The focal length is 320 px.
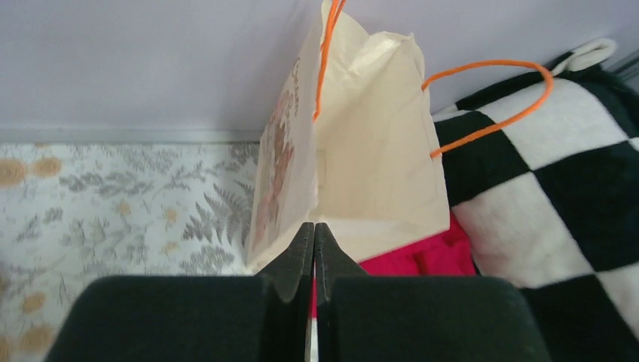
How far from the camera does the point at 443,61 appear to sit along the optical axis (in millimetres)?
460

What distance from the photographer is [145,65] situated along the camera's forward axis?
0.353m

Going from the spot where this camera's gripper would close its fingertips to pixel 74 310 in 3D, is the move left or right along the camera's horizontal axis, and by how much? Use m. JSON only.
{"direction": "left", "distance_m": 0.023}

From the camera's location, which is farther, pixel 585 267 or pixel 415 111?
pixel 585 267

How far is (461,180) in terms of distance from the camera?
50.5cm

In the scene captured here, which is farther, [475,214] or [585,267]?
[475,214]

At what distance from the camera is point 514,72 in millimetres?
526

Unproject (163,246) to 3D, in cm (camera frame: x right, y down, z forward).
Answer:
(-20.4, 8.0, 41.9)

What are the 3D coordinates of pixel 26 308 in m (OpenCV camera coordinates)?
(-0.321, 0.136, 0.350)

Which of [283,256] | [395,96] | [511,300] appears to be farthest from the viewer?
[395,96]

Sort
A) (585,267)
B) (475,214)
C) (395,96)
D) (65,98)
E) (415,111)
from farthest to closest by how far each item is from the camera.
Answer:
(475,214) > (585,267) > (65,98) > (395,96) > (415,111)

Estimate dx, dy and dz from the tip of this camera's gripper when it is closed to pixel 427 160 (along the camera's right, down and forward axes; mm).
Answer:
(96, -40, 136)

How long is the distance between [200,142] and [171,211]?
0.115m

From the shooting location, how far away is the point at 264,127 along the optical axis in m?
0.527

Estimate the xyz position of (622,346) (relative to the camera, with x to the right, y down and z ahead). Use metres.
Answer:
(0.374, 0.201, 0.400)

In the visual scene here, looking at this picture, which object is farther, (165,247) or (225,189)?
(225,189)

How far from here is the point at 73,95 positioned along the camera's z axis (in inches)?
14.71

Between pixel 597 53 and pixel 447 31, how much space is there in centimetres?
27.3

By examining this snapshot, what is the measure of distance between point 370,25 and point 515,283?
412mm

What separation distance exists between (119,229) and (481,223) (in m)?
0.507

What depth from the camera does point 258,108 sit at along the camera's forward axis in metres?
0.473

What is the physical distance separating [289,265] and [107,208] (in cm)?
41.7

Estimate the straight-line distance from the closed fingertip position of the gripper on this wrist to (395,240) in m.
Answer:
0.169

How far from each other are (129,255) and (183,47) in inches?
10.18

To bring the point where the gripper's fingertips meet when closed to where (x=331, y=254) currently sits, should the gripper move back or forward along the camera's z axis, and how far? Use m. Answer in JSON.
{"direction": "back", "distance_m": 0.048}

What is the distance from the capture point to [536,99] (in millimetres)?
502

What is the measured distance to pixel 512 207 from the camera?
455 millimetres
